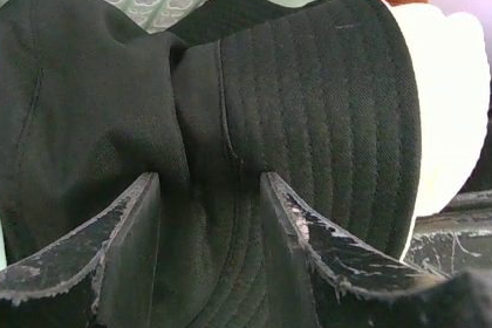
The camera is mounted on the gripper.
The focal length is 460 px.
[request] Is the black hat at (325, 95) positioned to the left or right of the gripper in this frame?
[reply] Right.
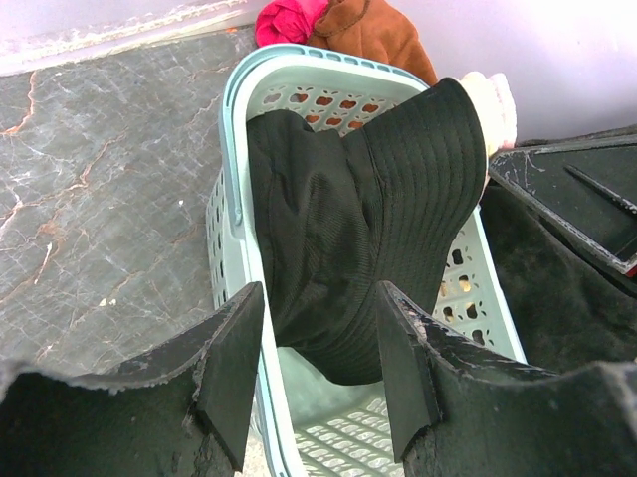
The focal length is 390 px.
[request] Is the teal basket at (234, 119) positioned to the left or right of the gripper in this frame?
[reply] Left.
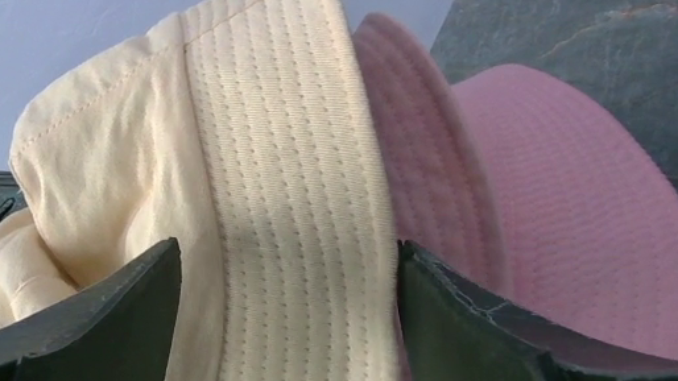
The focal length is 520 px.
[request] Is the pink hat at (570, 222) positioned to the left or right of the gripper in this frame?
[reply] Right.
